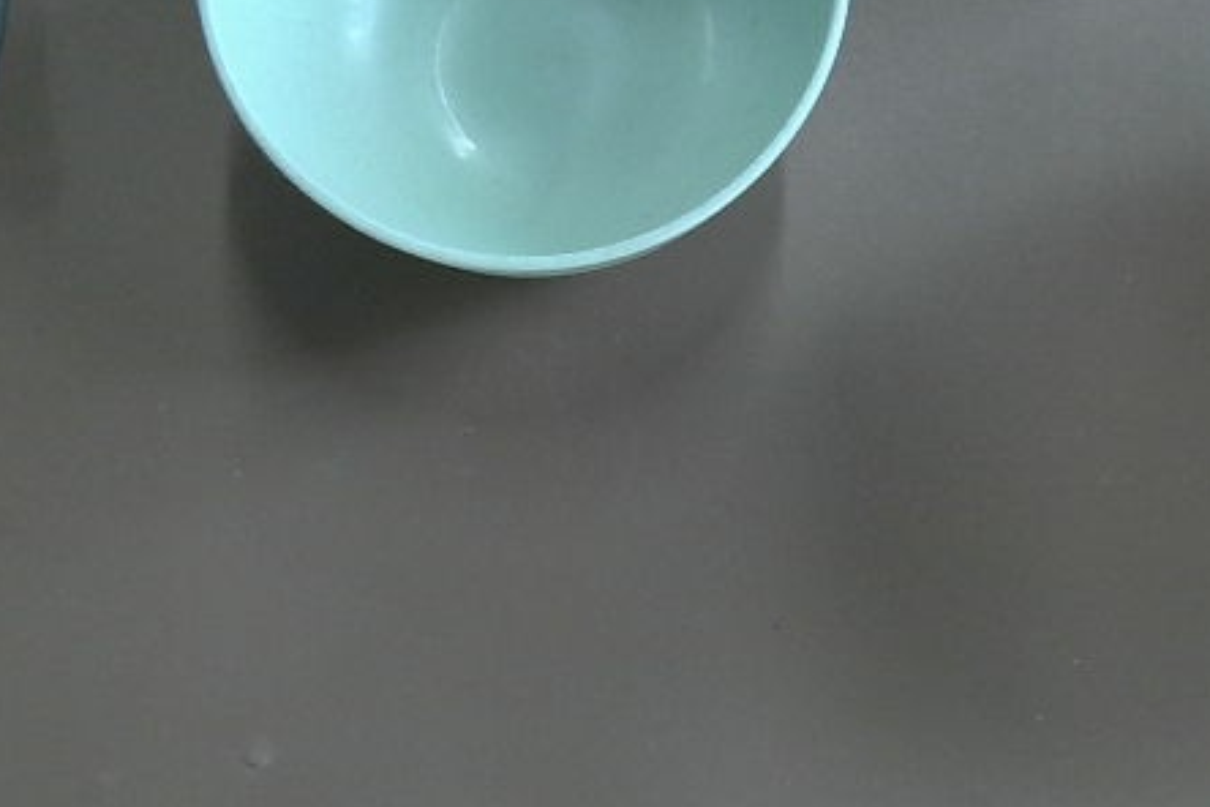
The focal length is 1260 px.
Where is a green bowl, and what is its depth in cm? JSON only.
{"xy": [527, 34], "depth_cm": 30.8}
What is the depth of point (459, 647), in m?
0.298
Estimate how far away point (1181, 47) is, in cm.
32.0
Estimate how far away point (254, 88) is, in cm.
25.8
